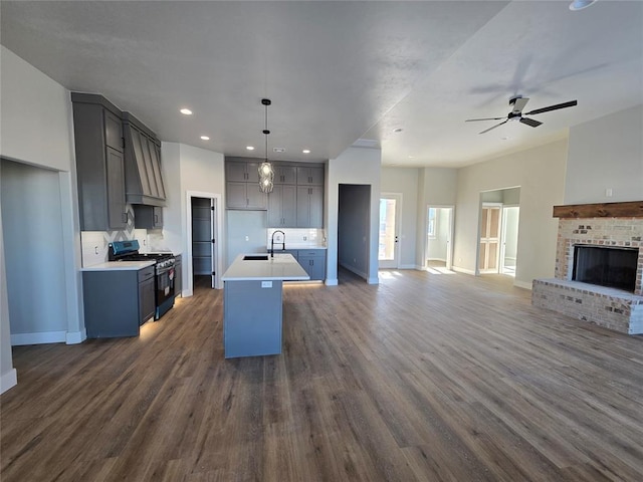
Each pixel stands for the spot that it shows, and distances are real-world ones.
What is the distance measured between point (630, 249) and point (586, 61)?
3.08 metres

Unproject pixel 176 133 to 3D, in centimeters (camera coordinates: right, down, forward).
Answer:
(-240, -179, 458)

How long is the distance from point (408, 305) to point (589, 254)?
3303mm

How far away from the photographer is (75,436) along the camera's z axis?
1.87m

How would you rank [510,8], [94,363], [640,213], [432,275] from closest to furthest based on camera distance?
[510,8] < [94,363] < [640,213] < [432,275]

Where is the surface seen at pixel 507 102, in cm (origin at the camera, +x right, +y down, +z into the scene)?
(256, -190, 380)

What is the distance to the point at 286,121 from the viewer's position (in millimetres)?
3916

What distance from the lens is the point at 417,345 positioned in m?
3.32

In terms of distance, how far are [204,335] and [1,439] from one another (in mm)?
1832

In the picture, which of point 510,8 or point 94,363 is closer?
point 510,8

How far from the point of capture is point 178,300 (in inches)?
199

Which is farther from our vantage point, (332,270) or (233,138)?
(332,270)

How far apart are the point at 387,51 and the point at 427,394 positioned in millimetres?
2905

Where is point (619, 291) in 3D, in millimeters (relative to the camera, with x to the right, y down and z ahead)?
(4433, 755, 4113)

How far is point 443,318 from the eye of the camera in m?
4.29

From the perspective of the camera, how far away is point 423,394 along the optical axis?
7.84ft

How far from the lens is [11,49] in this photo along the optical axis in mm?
2387

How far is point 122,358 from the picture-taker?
2.92m

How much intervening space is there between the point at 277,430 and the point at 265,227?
5159mm

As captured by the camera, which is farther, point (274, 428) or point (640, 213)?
point (640, 213)

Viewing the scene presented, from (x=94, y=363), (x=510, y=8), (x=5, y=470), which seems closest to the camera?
(x=5, y=470)

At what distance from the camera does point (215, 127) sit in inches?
166

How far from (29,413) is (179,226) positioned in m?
3.49
